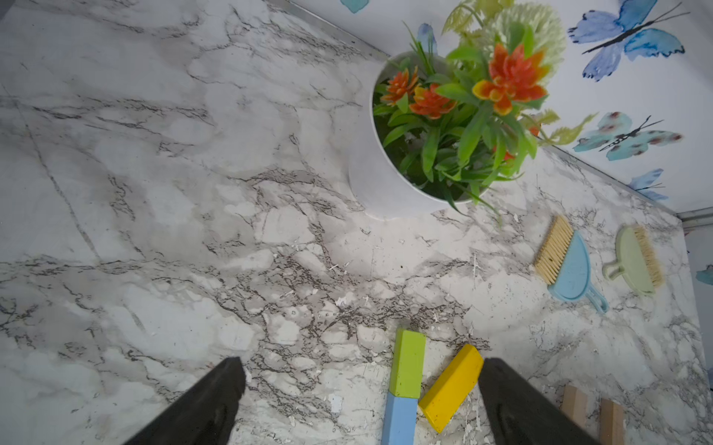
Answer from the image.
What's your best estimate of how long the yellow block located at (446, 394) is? The overall length of the yellow block located at (446, 394) works out to 3.6 inches.
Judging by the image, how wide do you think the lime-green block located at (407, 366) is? From the image, the width of the lime-green block located at (407, 366) is estimated at 1.3 inches.
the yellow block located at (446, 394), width For the yellow block located at (446, 394), the width is 1.4 inches.
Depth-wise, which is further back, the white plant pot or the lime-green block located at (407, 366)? When the white plant pot and the lime-green block located at (407, 366) are compared by camera distance, the farther is the lime-green block.
